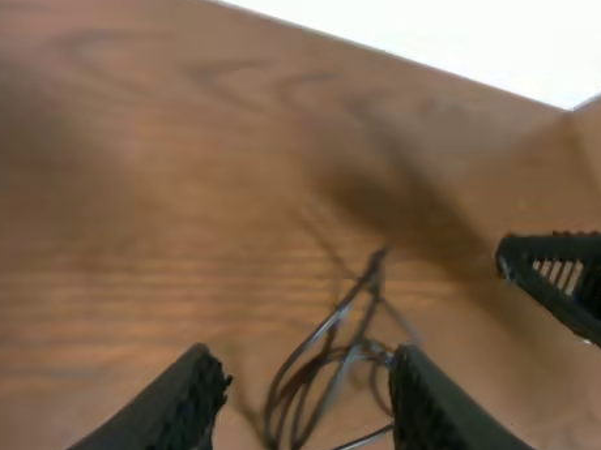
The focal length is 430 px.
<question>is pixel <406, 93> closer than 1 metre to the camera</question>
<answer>Yes</answer>
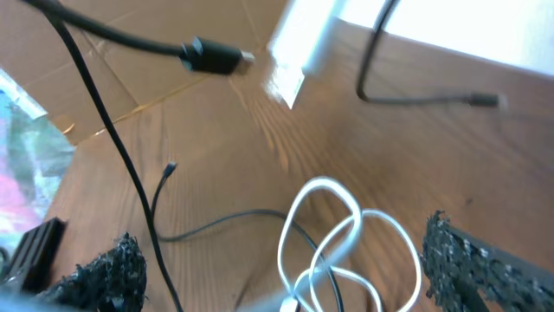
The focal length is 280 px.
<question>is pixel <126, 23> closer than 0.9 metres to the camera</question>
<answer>Yes</answer>
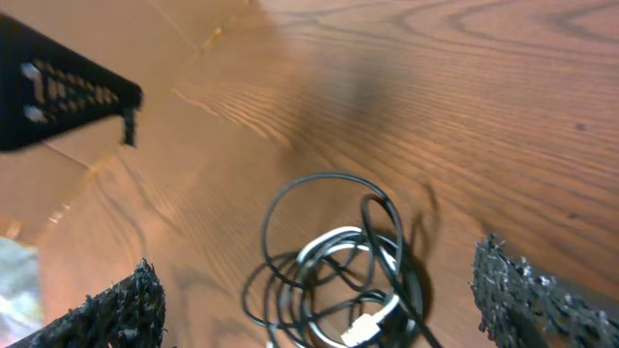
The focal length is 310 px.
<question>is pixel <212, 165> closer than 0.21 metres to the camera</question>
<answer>No</answer>
